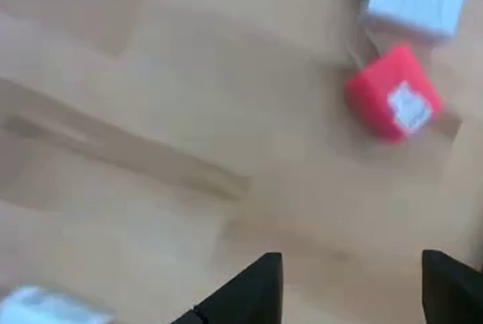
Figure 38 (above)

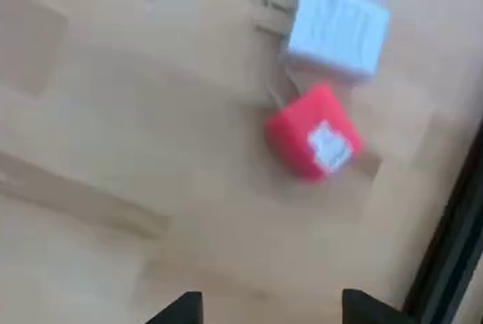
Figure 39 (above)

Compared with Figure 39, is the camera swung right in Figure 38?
no
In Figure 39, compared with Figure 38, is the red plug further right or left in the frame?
left
